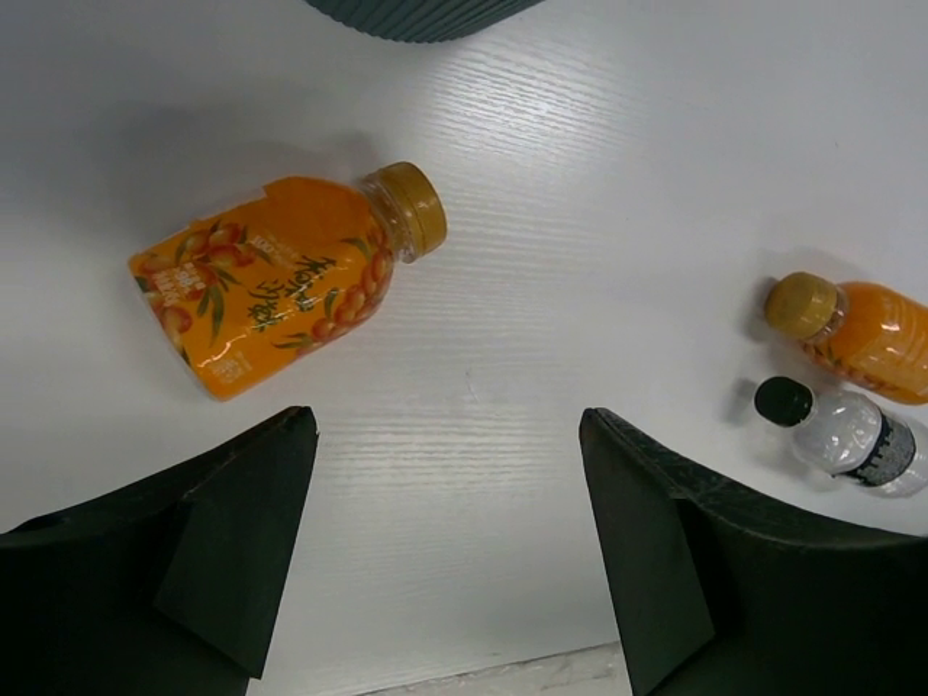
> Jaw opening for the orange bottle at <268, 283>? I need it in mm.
About 61 mm across.
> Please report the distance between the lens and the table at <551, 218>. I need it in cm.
Looks like 29.7 cm.
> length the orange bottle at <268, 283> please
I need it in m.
Somewhere around 0.114 m.
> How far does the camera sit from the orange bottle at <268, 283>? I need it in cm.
Roughly 19.9 cm.
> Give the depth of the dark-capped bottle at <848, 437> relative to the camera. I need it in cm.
Depth: 35.7 cm.
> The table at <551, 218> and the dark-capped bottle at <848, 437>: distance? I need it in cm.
Looks like 24.1 cm.
